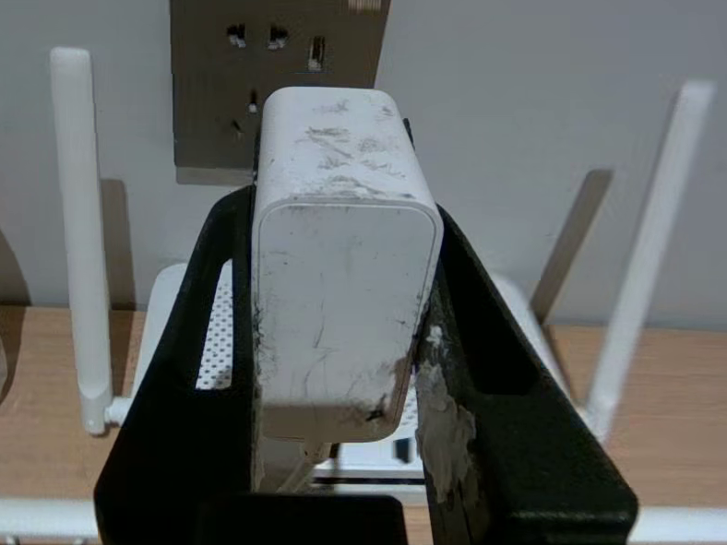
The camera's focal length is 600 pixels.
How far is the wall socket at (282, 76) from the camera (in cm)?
25.0
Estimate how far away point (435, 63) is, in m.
0.26
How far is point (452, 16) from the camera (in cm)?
24.3
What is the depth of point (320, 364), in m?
0.10
